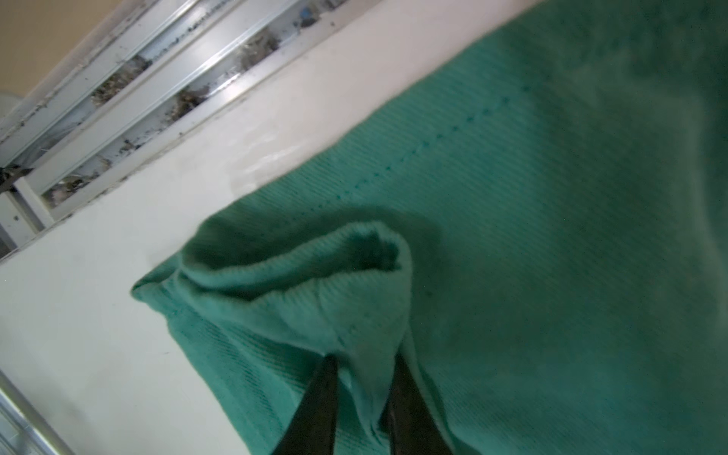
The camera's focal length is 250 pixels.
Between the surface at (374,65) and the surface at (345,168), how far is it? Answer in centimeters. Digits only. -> 2.9
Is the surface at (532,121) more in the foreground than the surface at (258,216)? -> Yep
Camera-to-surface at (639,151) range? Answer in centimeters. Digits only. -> 6.3
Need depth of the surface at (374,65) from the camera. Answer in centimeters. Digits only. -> 7.3
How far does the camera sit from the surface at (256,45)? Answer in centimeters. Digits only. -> 9.6
